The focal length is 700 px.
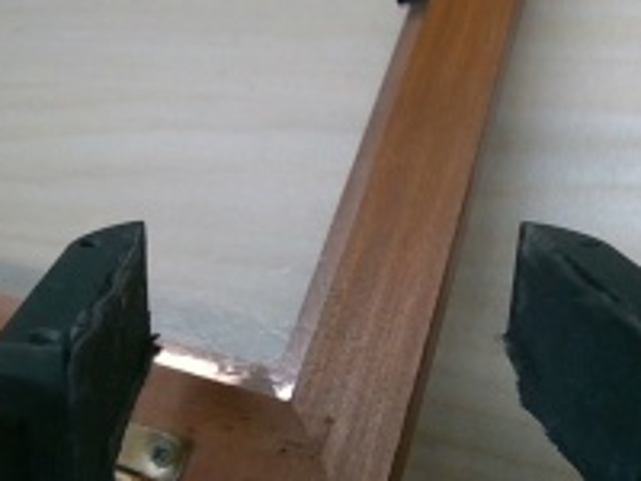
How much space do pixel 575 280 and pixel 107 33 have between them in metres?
0.184

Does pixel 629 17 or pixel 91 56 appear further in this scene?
pixel 91 56

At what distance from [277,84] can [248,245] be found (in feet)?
0.155

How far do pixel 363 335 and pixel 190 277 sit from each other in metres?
0.077

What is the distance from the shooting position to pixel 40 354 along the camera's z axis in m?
0.066

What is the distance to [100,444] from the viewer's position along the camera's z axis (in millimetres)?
76

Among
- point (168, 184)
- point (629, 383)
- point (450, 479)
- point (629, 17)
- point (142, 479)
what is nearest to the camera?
point (629, 383)

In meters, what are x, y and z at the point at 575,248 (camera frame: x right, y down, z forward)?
(0.030, 0.001, 0.086)

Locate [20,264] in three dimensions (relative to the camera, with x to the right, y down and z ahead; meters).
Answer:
(-0.086, 0.007, 0.195)

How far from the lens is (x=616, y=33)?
0.546ft

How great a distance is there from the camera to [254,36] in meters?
0.200

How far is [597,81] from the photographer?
0.163m

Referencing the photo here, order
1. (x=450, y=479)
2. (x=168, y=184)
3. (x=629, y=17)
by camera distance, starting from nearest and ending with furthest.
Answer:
(x=450, y=479) < (x=629, y=17) < (x=168, y=184)

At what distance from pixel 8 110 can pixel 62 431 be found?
18.2cm

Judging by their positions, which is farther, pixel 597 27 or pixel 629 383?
pixel 597 27

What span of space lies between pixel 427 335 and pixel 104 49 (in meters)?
0.158

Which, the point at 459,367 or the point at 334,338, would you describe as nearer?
the point at 334,338

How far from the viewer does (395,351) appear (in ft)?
0.352

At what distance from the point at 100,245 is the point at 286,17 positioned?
0.425 feet

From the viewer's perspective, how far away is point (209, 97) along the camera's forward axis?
197 mm

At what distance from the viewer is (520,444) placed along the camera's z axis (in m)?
0.140

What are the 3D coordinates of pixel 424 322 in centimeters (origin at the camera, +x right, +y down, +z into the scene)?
(1.6, 1.2, 10.9)

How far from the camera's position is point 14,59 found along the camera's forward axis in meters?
0.229
